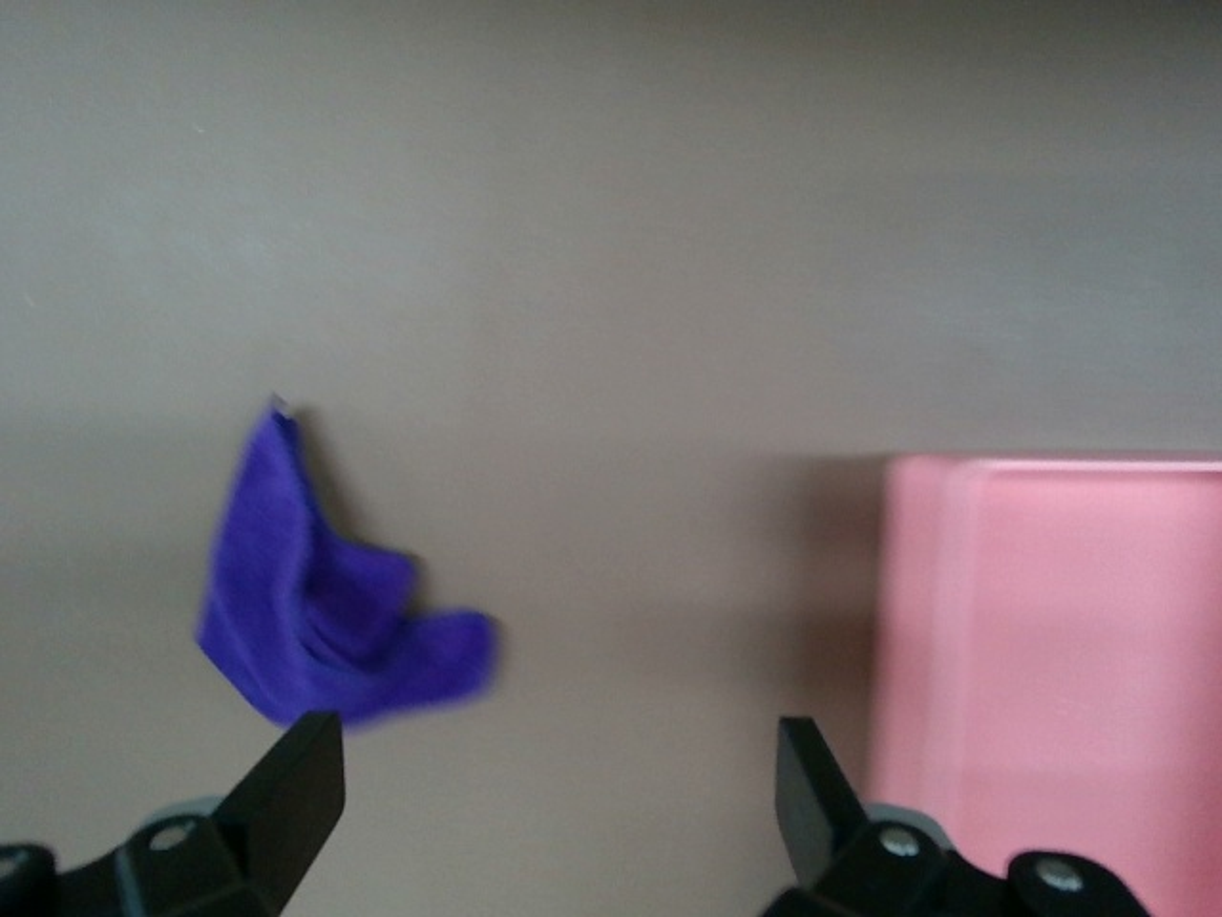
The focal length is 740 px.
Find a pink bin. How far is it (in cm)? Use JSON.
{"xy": [1051, 707], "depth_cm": 43.0}
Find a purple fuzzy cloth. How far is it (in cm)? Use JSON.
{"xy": [308, 629], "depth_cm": 36.3}
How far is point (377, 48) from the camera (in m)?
0.387
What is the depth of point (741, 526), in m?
0.420
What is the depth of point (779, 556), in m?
0.422
